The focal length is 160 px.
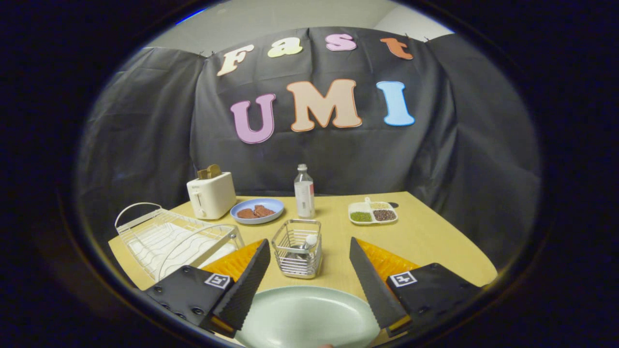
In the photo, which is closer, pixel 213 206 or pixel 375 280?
pixel 375 280

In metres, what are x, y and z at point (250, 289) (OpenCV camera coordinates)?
(-0.042, 0.085, 0.075)

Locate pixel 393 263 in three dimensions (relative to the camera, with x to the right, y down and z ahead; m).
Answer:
(0.058, 0.069, 0.088)

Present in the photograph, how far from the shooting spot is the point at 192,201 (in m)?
0.464

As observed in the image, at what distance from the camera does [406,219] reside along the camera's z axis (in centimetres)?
41.8

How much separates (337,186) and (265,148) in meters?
0.450

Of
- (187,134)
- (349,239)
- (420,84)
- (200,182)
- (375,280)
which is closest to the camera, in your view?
(375,280)

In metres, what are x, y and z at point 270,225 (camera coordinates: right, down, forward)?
(-0.136, 0.165, 0.472)

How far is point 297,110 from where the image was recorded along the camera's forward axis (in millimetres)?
738

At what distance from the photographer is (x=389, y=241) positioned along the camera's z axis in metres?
0.333

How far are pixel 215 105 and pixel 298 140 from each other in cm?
68.7

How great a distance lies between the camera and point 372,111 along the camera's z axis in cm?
67.2

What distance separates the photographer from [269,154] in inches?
32.43

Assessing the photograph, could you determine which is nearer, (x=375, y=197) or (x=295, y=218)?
(x=295, y=218)

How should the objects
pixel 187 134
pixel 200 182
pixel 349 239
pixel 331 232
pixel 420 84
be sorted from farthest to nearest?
pixel 187 134, pixel 420 84, pixel 200 182, pixel 331 232, pixel 349 239

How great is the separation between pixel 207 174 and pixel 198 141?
1.923 ft

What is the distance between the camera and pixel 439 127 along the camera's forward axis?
0.595 metres

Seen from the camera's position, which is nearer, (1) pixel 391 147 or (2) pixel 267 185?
(1) pixel 391 147

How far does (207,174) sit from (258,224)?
1.051ft

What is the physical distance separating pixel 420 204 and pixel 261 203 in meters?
0.641

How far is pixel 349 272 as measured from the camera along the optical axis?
0.847 feet

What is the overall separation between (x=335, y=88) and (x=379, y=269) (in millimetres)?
856

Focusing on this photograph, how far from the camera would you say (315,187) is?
81.4cm
